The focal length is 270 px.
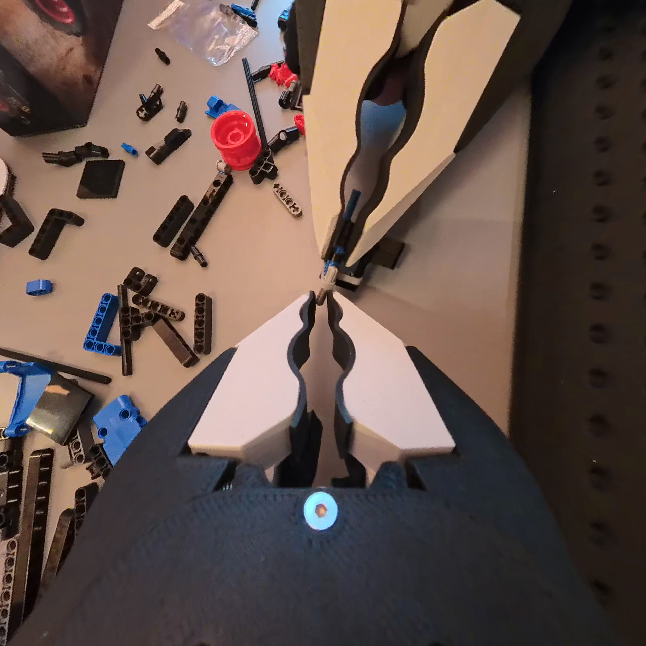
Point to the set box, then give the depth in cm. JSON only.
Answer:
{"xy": [45, 62], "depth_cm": 19.5}

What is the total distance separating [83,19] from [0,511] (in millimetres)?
361

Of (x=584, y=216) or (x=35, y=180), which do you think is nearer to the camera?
(x=584, y=216)

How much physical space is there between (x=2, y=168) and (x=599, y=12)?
0.444 meters

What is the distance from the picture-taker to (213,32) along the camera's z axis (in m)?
0.231

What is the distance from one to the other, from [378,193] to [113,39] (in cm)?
31.7

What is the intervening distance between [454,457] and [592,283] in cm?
13.8

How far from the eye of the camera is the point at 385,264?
0.161 metres

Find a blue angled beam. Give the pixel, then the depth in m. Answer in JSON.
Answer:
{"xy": [102, 325], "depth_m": 0.177}

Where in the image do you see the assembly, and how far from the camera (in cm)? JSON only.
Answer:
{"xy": [344, 228], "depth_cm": 13.2}

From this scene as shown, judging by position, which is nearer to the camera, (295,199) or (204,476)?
(204,476)

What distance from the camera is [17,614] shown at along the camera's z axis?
0.477ft

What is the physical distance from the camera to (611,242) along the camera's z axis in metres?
0.139

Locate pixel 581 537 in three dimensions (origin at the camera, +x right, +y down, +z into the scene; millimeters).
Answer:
(110, 91, 115)

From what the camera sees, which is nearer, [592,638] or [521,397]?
[592,638]

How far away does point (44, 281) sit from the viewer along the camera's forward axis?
0.625ft

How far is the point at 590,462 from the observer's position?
12.0cm

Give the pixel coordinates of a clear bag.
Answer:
(209, 32)

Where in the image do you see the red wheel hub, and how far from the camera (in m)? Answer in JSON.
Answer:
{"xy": [236, 139], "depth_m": 0.193}

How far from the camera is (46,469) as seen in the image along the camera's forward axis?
165 mm

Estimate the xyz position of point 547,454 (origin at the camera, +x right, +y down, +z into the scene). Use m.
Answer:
(0.105, 0.061, 0.126)

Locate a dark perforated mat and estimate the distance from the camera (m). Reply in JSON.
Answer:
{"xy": [588, 314], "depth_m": 0.134}

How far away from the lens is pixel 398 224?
176 mm
